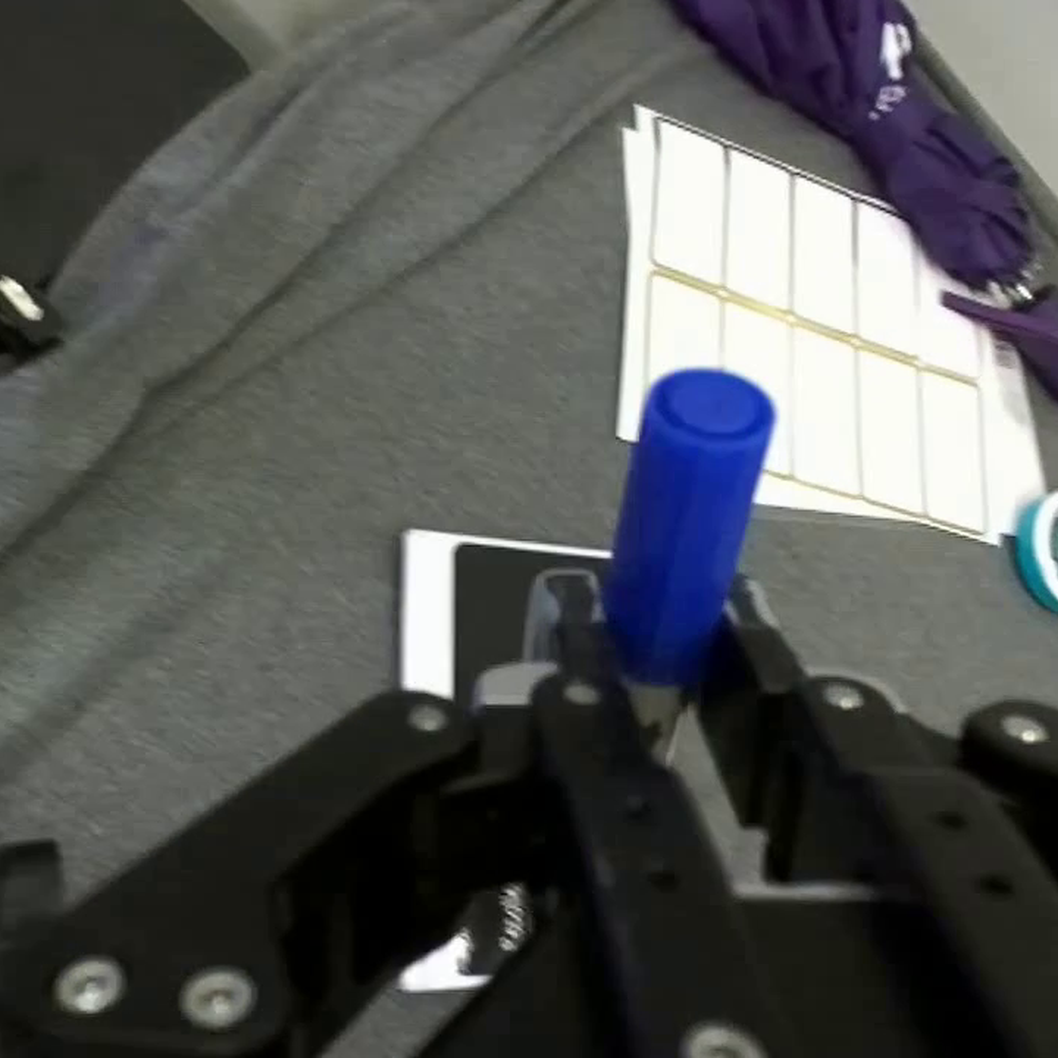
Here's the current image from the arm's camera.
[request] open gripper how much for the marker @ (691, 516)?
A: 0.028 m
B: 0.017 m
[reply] B: 0.017 m
